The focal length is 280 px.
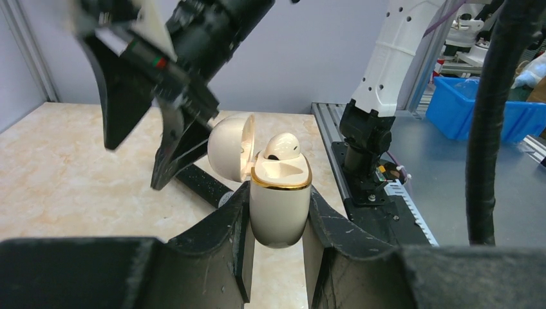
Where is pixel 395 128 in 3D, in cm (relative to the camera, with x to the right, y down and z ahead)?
(31.5, -7.0, 74.2)

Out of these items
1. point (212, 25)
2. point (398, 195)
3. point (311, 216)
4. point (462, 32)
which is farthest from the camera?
point (462, 32)

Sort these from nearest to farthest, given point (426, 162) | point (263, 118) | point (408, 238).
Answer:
point (408, 238) < point (426, 162) < point (263, 118)

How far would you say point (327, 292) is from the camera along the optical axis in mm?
65

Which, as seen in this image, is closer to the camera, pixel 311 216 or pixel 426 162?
pixel 311 216

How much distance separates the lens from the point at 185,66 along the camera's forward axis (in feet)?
0.663

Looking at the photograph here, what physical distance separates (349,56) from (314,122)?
8.22 inches

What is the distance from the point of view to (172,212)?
17.99 inches

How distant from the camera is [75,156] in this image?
0.548 meters

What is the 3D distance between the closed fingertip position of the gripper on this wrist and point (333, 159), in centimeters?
47.1

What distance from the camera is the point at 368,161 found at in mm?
525

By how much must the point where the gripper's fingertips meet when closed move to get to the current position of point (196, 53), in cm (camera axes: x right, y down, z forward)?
(-6.5, -10.0, 7.1)

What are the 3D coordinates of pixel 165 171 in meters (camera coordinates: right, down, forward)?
(-0.101, 0.015, 0.250)

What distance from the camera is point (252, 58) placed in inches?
29.20

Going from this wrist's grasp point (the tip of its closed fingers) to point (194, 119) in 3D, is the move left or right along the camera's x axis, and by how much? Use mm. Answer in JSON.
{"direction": "left", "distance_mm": 66}

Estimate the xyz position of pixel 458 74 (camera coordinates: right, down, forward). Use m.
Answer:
(0.767, -0.338, 1.170)

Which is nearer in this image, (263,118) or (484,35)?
(263,118)

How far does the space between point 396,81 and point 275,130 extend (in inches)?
12.74

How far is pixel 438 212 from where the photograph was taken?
0.502 metres

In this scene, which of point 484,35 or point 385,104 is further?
point 484,35

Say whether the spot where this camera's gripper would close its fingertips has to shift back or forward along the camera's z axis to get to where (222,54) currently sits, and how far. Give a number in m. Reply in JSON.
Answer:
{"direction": "forward", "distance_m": 0.086}

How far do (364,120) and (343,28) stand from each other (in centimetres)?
35.7

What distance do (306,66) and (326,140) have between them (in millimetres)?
233

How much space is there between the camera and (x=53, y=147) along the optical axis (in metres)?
0.565

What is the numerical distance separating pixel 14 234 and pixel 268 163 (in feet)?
1.620

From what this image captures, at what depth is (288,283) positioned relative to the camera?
0.374 m

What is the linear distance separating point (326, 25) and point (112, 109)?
605mm
